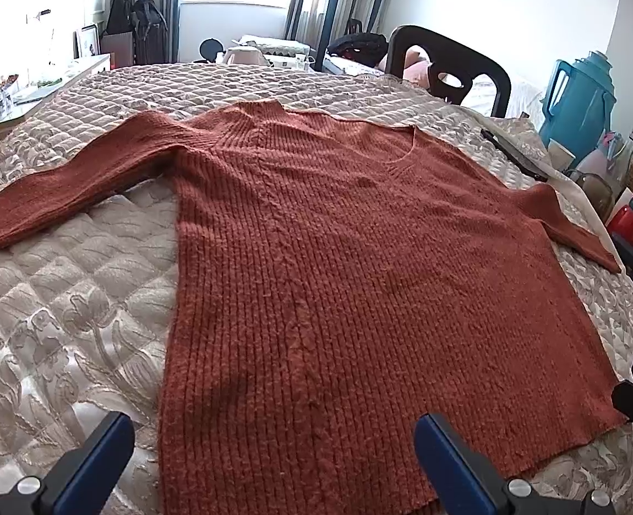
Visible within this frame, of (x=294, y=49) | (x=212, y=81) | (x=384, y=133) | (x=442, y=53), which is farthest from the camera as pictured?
(x=294, y=49)

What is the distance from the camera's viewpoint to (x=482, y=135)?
56.0 centimetres

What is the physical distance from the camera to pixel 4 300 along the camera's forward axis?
0.121 m

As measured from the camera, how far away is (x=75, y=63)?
1.738 m

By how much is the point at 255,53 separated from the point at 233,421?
1424 mm

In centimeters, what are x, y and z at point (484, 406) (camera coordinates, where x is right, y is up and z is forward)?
(8.4, -6.8, 13.9)

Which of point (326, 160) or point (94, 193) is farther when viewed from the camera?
point (326, 160)

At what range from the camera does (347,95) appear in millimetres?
495

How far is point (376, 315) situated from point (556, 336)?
0.146 m

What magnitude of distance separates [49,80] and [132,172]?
2.122 m

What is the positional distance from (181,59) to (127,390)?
13.976 feet

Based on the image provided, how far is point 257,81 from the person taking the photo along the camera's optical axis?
0.472 meters

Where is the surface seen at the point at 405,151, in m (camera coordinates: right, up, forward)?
(0.099, 0.118, 0.352)

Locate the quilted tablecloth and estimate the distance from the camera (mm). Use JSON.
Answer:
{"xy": [19, 355], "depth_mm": 105}

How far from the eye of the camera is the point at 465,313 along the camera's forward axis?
0.183 metres

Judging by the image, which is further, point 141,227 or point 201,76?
point 201,76

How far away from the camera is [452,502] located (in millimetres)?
70

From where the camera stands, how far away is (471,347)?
0.165m
